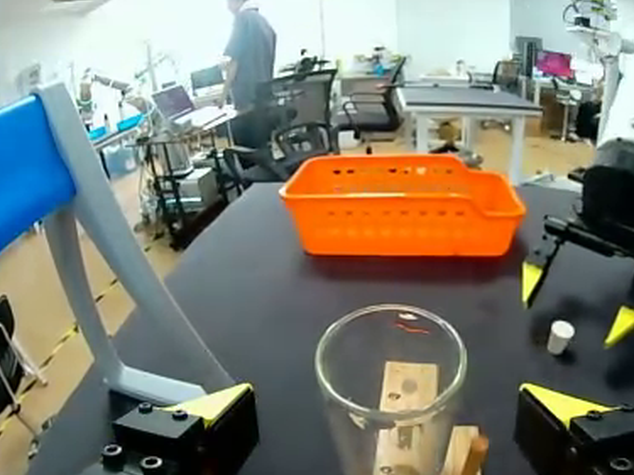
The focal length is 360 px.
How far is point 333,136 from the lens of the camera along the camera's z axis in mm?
1826

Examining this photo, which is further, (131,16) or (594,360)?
(131,16)

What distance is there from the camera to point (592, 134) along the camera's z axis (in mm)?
3275

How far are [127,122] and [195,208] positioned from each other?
3.857ft

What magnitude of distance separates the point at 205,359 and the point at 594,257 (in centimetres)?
47.1

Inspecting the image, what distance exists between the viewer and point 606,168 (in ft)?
0.727

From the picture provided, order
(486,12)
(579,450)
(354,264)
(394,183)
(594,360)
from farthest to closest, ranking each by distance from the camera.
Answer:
1. (486,12)
2. (394,183)
3. (354,264)
4. (594,360)
5. (579,450)

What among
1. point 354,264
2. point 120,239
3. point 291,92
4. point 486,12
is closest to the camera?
point 120,239

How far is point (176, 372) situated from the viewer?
0.319 m

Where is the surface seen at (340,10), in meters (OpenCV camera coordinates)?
(0.186, -3.203, 4.349)

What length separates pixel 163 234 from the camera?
2478 millimetres

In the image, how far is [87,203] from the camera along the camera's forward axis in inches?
6.90

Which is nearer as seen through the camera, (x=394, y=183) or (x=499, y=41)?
(x=394, y=183)

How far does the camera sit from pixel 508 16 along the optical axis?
381.5 cm

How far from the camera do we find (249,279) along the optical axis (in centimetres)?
43.9

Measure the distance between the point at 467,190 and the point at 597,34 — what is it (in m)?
2.029

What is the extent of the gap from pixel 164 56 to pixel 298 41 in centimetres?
251.5

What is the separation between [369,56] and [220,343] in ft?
12.851

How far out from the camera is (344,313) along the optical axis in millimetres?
363

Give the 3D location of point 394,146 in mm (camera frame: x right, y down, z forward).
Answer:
(738, -901, 3380)

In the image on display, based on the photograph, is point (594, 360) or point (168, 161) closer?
point (594, 360)

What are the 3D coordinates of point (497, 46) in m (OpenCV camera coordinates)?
(2.388, -2.763, 4.062)

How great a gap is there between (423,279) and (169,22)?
6.143m
